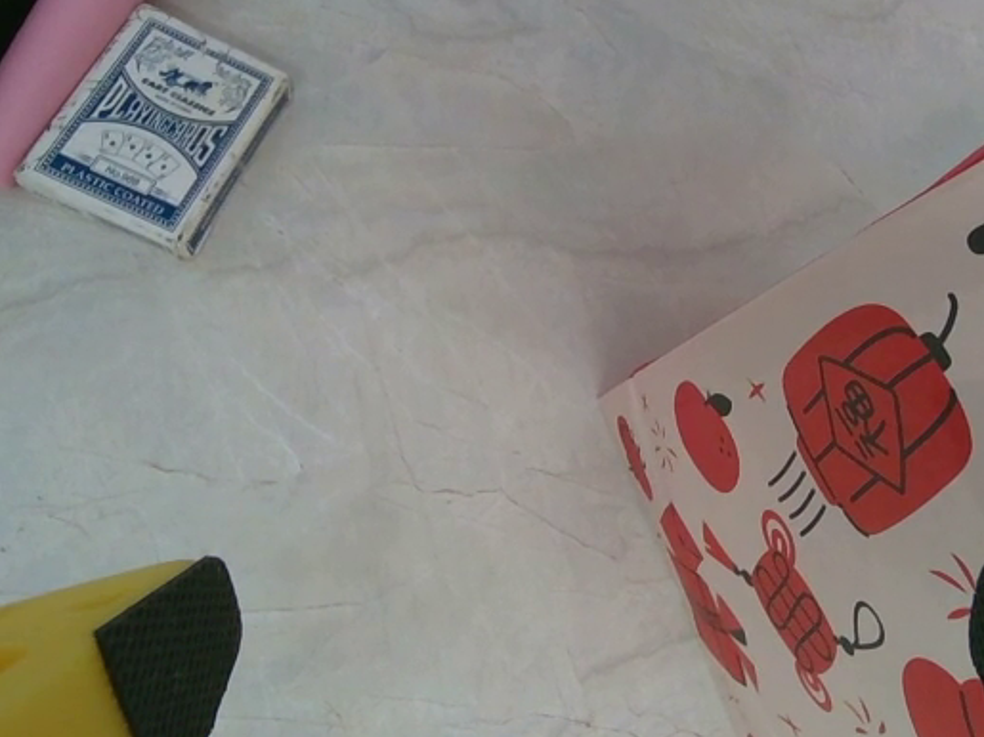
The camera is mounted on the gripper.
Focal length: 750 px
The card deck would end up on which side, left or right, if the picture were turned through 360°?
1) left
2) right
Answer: 1
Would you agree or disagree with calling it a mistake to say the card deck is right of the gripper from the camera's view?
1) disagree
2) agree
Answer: 2
